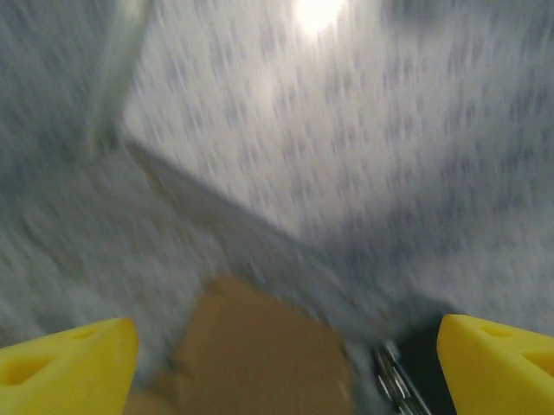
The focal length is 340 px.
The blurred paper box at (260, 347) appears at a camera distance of 478 millimetres.
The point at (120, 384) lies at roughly 85 millimetres from the camera.
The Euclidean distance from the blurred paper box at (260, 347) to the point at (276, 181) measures 292 millimetres.
